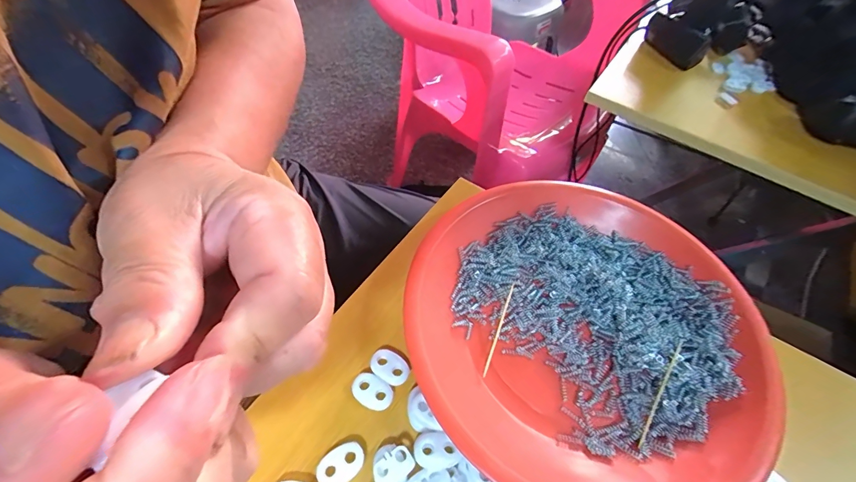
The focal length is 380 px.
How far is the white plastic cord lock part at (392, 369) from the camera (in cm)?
20.6
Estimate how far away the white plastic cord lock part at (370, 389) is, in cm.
19.9
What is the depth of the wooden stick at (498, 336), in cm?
22.4
